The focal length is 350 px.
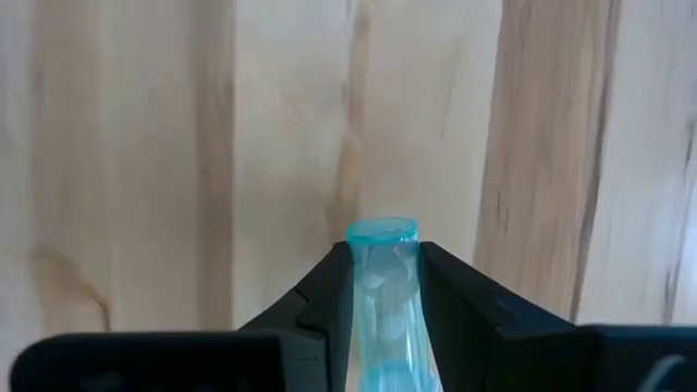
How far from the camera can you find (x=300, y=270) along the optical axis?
0.127 metres

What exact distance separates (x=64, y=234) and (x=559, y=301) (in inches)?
7.14

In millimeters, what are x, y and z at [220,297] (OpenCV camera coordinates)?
(-49, 37, 128)

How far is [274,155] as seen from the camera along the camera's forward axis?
4.72 inches

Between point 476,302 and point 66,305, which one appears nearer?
point 476,302

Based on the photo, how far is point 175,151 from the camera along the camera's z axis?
11.9 centimetres

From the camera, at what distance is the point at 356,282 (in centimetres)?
10.8

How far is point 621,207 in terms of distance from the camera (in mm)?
127

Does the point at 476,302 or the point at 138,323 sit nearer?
the point at 476,302

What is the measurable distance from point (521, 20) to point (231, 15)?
94 mm

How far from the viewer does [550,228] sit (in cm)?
12.8

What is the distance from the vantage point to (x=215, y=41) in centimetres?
11.3

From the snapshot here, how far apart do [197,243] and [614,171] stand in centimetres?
15.1

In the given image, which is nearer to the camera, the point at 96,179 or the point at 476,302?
the point at 476,302

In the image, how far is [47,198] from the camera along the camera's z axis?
0.393 feet

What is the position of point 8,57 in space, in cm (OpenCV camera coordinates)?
(-11.1, -4.4, 11.2)

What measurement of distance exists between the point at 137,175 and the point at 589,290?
0.555 feet
